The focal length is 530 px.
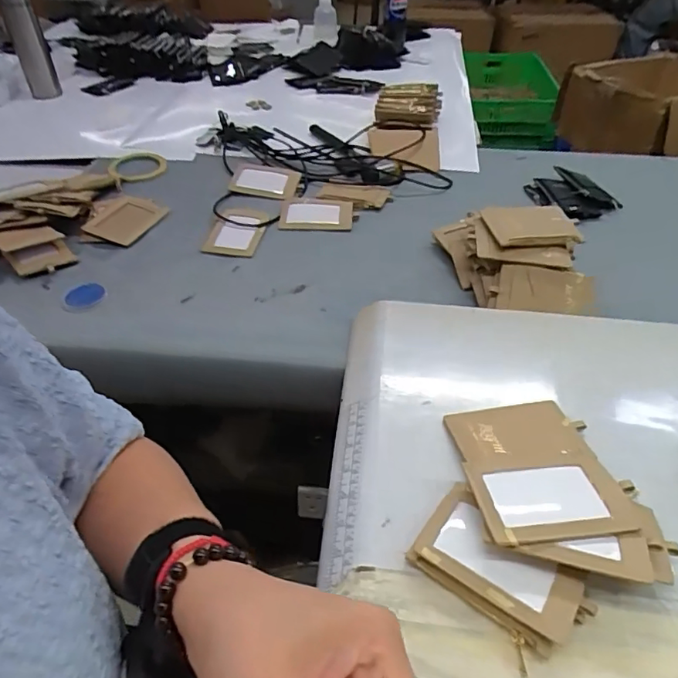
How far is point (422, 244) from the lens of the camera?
761 mm

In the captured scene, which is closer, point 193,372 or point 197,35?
point 193,372

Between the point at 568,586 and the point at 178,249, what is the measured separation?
0.598m

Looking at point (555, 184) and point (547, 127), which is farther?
point (547, 127)

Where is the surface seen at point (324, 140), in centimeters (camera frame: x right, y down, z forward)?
(-2.6, -35.5, 94.6)

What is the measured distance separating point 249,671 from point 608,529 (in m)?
0.283

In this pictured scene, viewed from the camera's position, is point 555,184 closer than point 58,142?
Yes

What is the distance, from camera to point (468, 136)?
124.7cm

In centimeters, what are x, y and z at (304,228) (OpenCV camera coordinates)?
(-5.1, -16.3, 77.7)

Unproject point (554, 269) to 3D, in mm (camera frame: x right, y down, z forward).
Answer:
(254, -82, 621)

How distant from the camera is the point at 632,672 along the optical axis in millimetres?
347

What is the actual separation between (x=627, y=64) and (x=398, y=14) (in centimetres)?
84.6

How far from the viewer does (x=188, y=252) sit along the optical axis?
28.12 inches

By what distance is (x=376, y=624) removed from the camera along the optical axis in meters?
0.217

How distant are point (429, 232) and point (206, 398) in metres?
0.395

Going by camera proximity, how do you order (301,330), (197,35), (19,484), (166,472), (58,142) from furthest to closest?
(197,35) → (58,142) → (301,330) → (166,472) → (19,484)

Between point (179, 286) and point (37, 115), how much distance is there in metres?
0.701

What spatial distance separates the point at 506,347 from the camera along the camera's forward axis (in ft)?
1.822

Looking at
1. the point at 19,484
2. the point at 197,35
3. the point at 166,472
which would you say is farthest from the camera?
the point at 197,35

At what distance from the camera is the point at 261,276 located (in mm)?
691

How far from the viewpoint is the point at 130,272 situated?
0.687m

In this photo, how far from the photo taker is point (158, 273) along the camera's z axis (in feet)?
2.247

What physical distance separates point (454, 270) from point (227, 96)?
0.690 m
